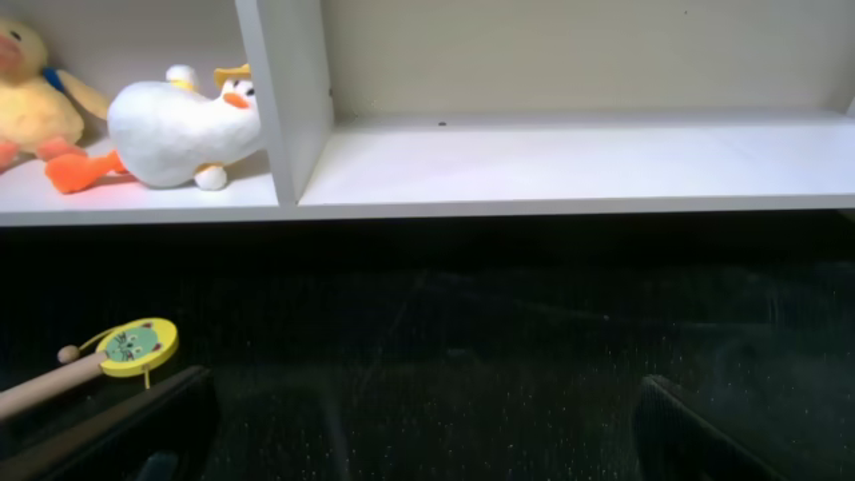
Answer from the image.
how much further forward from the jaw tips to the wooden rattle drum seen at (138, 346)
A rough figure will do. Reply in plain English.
Around 154 mm forward.

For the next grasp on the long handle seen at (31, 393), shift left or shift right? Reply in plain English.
My answer: left.

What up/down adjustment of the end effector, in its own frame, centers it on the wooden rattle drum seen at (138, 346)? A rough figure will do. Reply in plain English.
It's 130 mm down.

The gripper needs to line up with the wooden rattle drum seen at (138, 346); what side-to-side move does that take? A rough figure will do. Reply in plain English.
Best guess: 202 mm left.

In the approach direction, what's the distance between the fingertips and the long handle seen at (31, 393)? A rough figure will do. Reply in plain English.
The long handle seen at (31, 393): 113 mm.

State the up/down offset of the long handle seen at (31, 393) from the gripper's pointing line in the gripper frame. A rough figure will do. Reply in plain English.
132 mm down relative to the gripper axis.

